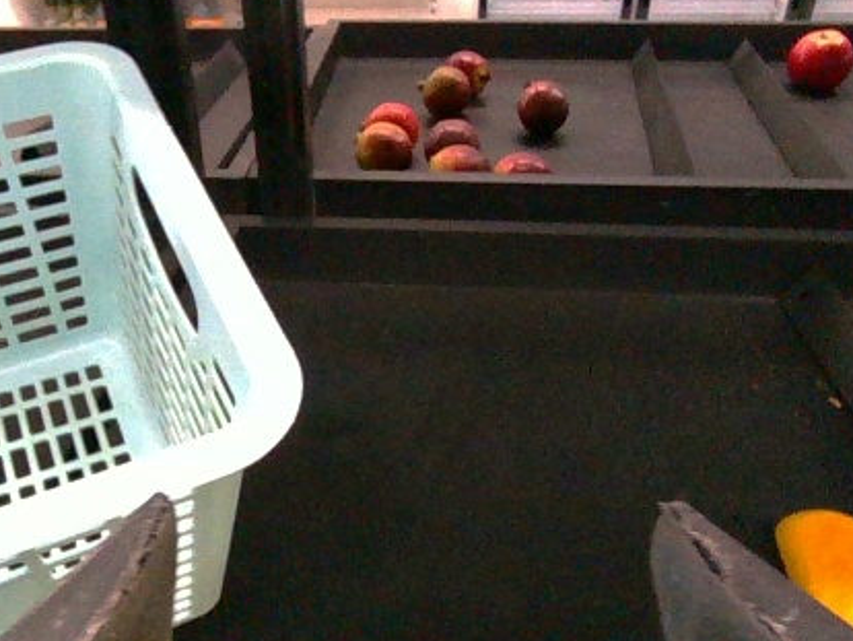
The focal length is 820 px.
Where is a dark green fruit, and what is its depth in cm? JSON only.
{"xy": [450, 91], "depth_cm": 129.8}
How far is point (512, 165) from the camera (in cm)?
101.2
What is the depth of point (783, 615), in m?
0.077
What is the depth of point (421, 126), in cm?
130.3
